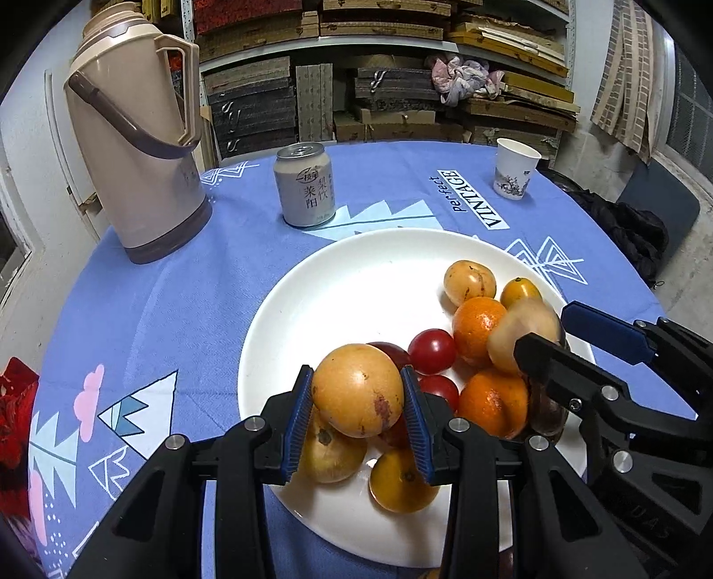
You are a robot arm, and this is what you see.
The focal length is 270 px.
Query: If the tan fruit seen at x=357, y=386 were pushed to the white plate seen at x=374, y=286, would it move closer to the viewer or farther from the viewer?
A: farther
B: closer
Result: A
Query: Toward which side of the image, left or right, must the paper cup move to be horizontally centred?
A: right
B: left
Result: B
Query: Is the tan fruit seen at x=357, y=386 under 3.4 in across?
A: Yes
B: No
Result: A
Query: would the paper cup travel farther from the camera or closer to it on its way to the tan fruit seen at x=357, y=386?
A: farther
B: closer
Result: B
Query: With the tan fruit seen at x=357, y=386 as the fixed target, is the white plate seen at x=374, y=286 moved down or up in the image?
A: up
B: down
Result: B
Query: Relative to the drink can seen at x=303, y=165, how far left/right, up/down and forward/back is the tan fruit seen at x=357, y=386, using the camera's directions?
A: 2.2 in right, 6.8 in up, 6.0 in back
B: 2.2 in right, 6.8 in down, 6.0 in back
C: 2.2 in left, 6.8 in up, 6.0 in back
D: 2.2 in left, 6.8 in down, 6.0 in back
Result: B
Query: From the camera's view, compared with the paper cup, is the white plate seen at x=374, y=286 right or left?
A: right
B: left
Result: B
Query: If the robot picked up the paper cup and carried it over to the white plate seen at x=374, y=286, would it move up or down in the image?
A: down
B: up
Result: A
